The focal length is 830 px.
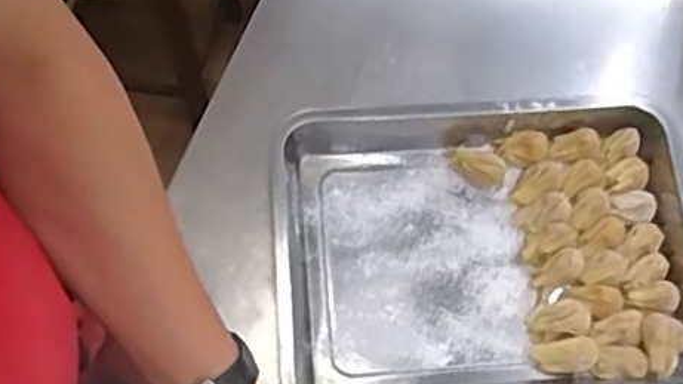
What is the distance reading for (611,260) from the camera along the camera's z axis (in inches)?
26.76

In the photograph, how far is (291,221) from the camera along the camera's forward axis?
0.680 m

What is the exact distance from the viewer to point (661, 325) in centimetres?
64.7

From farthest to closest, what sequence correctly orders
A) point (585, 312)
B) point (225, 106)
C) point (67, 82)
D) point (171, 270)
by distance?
1. point (225, 106)
2. point (585, 312)
3. point (171, 270)
4. point (67, 82)

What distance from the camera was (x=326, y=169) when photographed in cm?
70.9

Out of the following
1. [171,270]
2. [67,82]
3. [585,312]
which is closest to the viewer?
[67,82]

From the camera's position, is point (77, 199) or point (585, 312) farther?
point (585, 312)

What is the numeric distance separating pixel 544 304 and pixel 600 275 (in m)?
0.051

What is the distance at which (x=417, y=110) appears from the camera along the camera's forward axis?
2.297 ft

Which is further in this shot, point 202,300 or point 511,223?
point 511,223

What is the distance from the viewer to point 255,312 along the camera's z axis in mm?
671

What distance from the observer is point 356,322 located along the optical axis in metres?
0.675

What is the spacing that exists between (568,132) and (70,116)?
449 mm

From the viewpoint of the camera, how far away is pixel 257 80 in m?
0.764

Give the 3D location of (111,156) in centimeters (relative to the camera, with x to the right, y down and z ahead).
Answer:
(-12.5, -1.9, 44.9)

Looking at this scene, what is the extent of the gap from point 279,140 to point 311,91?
0.338 feet

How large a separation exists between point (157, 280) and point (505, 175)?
0.355 metres

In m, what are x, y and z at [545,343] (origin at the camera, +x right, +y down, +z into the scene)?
(0.161, 0.119, 0.659)

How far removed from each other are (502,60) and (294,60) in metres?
0.198

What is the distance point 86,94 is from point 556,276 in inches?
16.08

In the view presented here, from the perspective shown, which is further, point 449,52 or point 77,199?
point 449,52

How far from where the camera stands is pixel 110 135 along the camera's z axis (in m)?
0.447

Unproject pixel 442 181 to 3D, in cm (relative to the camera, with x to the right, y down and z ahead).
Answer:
(8.7, -0.9, 71.7)
